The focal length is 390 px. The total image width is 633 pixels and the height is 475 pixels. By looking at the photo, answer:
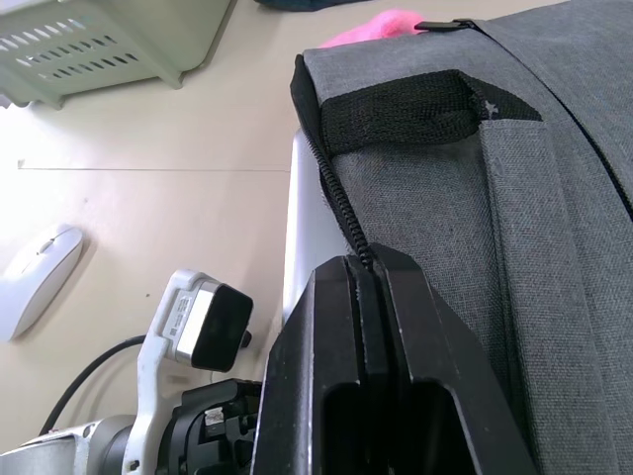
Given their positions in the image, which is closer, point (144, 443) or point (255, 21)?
point (144, 443)

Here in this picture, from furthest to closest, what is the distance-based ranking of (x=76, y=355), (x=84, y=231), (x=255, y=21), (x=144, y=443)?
(x=255, y=21)
(x=84, y=231)
(x=76, y=355)
(x=144, y=443)

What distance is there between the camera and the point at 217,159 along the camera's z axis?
0.348 m

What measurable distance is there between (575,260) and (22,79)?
1.952ft

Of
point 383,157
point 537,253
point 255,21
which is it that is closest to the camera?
point 537,253

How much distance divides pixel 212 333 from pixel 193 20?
354mm

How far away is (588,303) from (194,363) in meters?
0.152

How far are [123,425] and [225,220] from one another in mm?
163

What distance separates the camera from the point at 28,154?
47.2 centimetres

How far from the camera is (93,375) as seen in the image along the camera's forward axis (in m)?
0.281

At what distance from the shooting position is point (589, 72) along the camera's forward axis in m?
0.140

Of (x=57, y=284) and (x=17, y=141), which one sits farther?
(x=17, y=141)

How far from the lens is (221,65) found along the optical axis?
0.419m

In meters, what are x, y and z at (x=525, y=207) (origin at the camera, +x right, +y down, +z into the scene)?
(0.052, -0.007, 0.096)

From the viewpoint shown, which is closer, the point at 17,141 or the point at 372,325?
the point at 372,325

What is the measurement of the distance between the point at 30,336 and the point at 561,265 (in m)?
0.385

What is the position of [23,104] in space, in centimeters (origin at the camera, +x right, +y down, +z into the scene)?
(-40.5, -18.4, 53.6)

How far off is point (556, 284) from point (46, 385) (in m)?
0.343

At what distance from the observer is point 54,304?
1.094 feet

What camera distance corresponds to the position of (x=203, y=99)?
40.0cm

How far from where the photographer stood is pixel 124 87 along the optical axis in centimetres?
46.8

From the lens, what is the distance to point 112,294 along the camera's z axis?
31.5 cm

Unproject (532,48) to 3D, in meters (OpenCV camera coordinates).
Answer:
(0.081, -0.070, 0.145)
